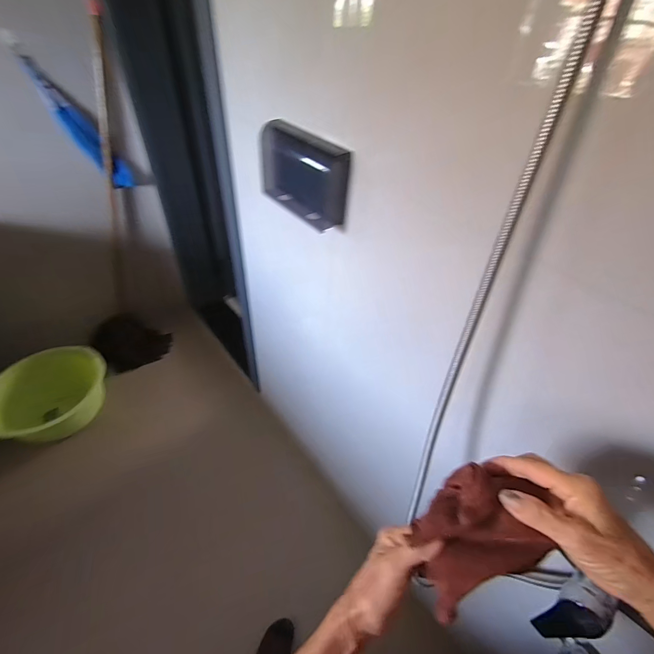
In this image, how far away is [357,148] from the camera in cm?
82.4

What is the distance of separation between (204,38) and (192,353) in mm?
1390

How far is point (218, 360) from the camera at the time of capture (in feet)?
5.764

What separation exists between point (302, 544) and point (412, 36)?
168.1 centimetres

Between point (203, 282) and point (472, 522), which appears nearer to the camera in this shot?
point (472, 522)

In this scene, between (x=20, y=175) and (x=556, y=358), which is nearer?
(x=556, y=358)

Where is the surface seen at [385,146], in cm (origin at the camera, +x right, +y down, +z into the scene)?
(13.9, -43.3, 80.1)

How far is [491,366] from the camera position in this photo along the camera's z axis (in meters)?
0.477

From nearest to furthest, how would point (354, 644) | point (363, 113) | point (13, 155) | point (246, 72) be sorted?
point (354, 644), point (246, 72), point (363, 113), point (13, 155)

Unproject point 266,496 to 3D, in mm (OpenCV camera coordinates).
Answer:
(-253, 713, 1403)

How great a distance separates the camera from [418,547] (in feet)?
0.983

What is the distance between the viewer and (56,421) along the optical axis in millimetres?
1341

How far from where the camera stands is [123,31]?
1093 millimetres

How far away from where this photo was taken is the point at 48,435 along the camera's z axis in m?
1.309

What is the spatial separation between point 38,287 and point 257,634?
173.9 centimetres

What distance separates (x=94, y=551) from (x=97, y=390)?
747mm

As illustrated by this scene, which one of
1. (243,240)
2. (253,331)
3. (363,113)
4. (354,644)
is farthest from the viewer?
(253,331)

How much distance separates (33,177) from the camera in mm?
1406

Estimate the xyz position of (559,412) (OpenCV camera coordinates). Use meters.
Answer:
(0.291, 0.108, 0.418)

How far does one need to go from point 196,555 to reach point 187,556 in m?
0.036

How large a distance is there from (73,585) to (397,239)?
124.2 centimetres

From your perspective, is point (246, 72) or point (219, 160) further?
point (219, 160)

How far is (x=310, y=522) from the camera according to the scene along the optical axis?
1.450 m
